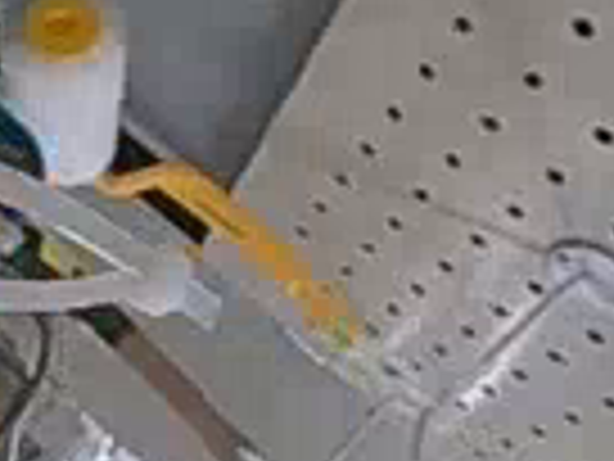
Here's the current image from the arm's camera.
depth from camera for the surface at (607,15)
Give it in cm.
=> 30.1 cm.
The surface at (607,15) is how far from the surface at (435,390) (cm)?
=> 25.7 cm.
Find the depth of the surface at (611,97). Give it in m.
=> 0.321 m.
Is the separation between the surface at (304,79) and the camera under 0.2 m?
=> No.
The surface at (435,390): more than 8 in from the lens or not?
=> Yes.
